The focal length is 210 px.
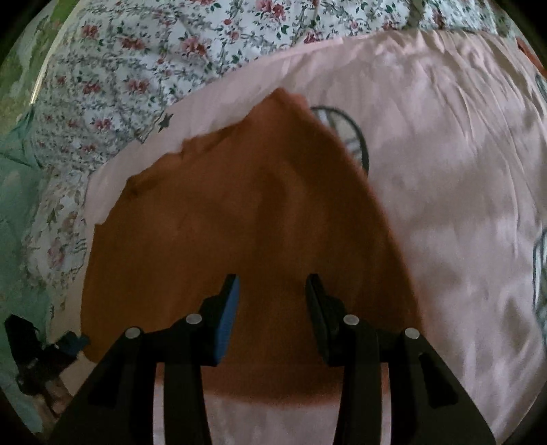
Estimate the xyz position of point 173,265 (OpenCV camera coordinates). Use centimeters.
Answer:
(-10.3, 4.3, 20.2)

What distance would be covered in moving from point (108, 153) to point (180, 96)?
0.923 feet

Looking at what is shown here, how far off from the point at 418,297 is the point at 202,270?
177 mm

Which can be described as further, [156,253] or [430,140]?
[156,253]

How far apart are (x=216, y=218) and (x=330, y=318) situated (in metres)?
0.15

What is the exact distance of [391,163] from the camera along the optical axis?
14.8 cm

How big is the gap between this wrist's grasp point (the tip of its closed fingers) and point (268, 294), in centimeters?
2.2

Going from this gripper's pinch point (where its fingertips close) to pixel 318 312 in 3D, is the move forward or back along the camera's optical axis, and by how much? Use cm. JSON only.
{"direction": "back", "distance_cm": 4.3}

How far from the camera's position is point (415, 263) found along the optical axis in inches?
4.53

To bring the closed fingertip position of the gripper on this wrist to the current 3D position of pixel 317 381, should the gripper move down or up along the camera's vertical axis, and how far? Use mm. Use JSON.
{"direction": "down", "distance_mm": 63}

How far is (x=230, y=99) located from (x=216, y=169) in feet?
0.48

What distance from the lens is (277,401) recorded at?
0.11 metres

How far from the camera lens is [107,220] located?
30.9 centimetres

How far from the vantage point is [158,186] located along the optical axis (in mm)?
262

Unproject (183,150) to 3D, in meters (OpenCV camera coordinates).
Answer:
(-0.121, -0.103, 0.260)

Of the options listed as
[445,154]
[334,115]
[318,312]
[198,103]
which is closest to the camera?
[318,312]

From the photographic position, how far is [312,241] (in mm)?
145

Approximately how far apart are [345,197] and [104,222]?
0.41 metres

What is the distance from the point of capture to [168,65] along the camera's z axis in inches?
10.30

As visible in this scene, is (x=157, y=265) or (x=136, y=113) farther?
(x=136, y=113)

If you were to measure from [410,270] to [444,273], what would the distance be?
0.03 m

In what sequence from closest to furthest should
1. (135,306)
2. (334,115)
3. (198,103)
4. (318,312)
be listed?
(318,312) → (334,115) → (135,306) → (198,103)

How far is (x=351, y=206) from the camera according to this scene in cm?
13.7

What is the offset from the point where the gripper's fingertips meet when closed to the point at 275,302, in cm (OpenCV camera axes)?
(0.2, 1.8, 1.2)

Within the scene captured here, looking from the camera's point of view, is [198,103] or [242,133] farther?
[198,103]

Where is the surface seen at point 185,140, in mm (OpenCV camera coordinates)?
(-121, -119, 262)

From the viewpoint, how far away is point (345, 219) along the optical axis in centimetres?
13.7
